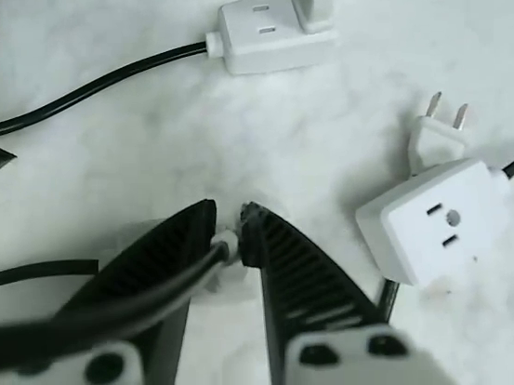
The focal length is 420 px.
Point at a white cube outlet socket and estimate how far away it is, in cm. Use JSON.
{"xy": [435, 219], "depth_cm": 14.8}
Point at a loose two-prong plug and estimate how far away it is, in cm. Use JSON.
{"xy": [436, 133], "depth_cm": 17.6}
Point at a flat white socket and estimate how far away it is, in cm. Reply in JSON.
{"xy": [269, 32], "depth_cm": 17.7}
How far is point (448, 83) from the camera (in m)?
0.195
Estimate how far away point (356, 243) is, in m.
0.165
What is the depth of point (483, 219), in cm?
15.2
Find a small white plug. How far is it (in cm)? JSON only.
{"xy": [224, 246], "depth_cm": 12.1}
